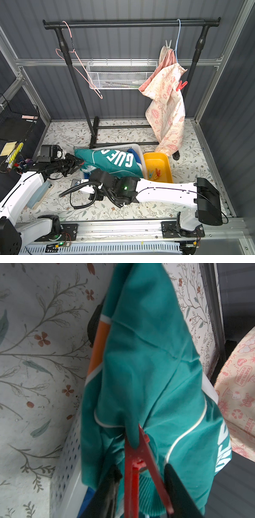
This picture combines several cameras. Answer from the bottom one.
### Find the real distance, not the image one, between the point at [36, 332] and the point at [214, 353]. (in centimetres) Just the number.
58.4

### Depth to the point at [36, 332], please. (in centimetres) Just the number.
15.4

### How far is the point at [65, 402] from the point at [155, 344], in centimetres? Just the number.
15.3

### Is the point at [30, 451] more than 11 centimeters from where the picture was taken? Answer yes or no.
Yes

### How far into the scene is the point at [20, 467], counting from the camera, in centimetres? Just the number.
18.1

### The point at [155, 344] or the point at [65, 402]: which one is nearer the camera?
point at [155, 344]

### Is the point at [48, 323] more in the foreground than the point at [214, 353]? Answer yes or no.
Yes

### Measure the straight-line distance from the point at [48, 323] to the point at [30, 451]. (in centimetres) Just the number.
14.1

